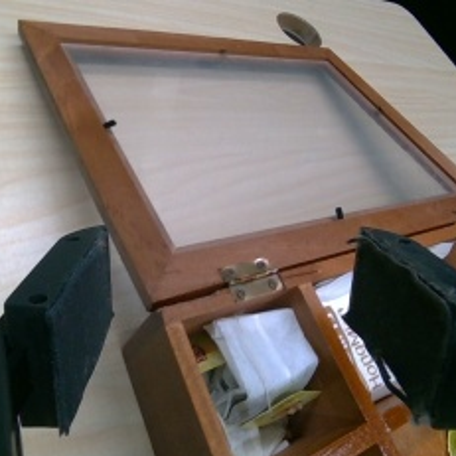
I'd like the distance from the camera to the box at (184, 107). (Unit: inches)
11.0
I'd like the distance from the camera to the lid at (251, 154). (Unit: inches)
11.2
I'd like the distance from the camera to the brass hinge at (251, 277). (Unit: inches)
6.6
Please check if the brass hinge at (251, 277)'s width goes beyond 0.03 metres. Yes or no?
No
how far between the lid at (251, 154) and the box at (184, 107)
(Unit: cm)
5.4
